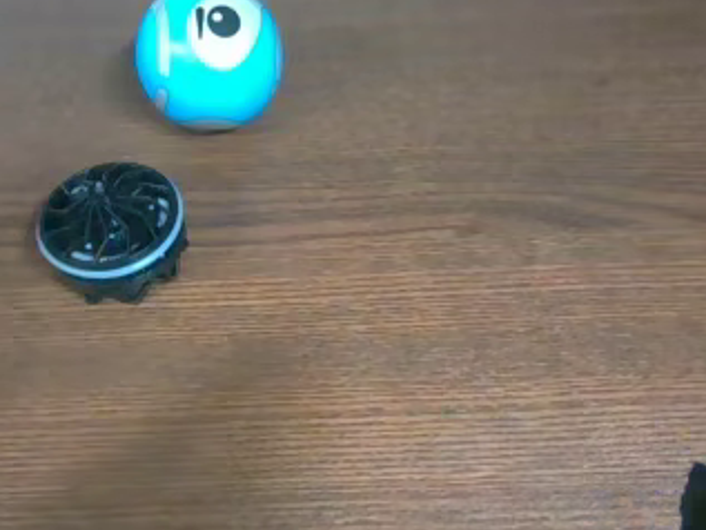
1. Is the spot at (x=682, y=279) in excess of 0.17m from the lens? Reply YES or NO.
YES
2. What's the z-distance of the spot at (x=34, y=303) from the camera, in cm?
Roughly 25.7cm.
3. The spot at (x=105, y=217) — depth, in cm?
25.3cm.
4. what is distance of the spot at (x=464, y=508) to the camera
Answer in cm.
Estimated at 22.4cm.
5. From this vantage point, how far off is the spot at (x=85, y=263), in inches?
9.6in, roughly.
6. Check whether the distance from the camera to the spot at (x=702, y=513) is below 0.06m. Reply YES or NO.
NO
